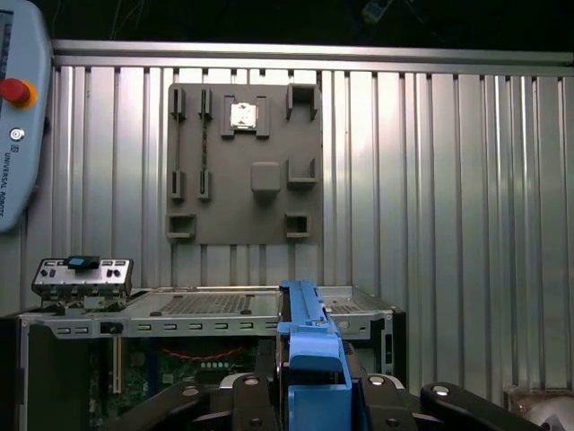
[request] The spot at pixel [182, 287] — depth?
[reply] 17.8 inches
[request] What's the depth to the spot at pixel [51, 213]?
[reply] 18.5 inches
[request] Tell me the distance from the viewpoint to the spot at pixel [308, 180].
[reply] 17.5 inches
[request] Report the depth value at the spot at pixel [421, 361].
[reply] 19.5 inches
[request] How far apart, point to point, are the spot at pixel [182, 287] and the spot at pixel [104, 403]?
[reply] 7.0 inches
